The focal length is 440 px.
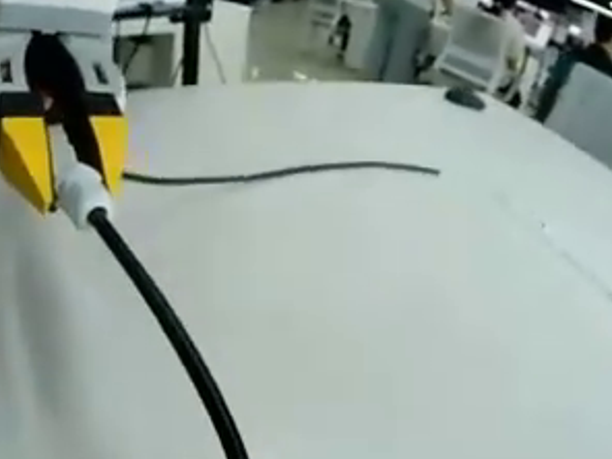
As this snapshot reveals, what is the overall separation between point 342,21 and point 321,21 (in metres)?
0.339

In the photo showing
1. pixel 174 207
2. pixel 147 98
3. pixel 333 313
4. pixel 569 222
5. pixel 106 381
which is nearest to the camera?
pixel 106 381

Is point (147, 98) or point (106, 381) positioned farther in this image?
point (147, 98)

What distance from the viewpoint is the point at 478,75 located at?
2723 millimetres

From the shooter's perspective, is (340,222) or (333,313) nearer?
(333,313)

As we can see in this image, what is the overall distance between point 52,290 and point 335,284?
204 millimetres

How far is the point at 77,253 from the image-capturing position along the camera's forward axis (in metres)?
0.297

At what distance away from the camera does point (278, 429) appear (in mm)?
213

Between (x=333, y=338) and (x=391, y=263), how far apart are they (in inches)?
4.20

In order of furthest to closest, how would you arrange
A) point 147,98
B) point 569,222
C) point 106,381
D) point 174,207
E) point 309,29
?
point 309,29, point 147,98, point 569,222, point 174,207, point 106,381

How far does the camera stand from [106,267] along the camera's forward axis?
11.44 inches

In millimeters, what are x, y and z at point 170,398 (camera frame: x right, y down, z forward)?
(-71, 91, 215)

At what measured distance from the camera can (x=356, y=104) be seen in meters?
0.741

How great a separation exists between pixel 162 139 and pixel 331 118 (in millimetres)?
264

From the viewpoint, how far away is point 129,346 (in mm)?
237

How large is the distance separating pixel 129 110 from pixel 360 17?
12.694 ft

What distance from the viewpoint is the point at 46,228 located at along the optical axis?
31.3 centimetres

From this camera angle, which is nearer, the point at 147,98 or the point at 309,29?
the point at 147,98

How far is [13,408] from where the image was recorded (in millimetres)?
181

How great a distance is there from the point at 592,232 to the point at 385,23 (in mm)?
3234

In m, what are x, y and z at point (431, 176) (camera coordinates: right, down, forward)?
(0.158, -0.067, 0.532)

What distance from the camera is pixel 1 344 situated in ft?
0.696

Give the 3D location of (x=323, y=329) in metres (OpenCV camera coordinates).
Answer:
(0.012, 0.065, 0.283)
